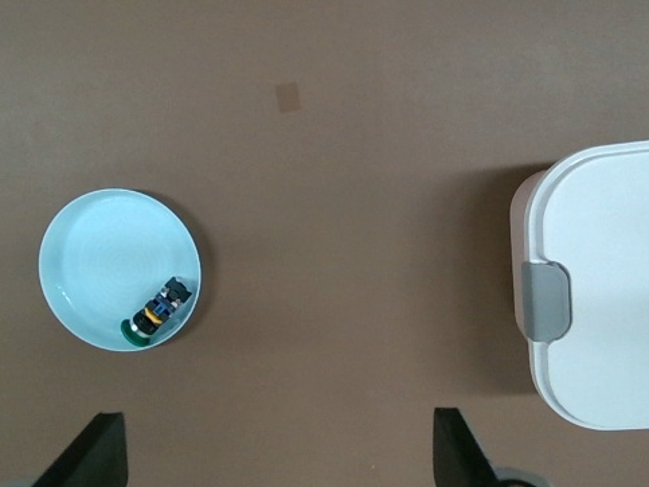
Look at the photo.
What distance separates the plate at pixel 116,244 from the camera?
approx. 59.0 centimetres
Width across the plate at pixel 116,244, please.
approx. 18.4 centimetres
